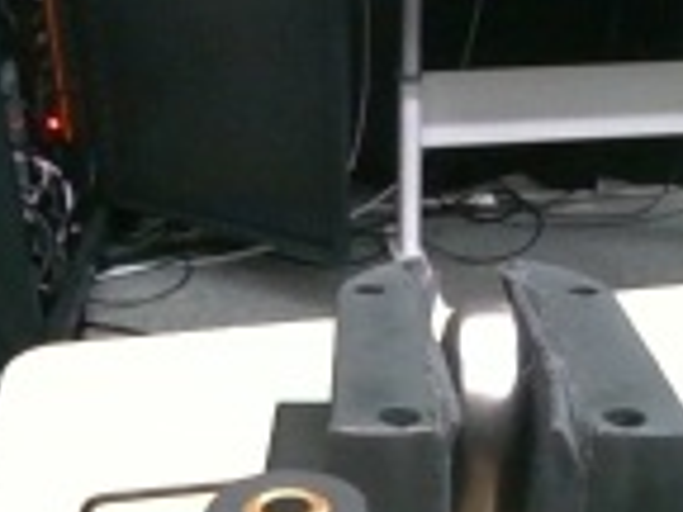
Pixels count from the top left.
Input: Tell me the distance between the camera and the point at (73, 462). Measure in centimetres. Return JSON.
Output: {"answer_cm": 49}
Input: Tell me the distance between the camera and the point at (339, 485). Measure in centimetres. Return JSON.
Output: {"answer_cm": 7}
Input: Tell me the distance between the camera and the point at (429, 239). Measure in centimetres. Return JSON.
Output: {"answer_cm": 217}
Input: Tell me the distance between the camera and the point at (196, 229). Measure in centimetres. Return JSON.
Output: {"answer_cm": 202}
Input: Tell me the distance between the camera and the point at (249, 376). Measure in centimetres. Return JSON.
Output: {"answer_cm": 55}
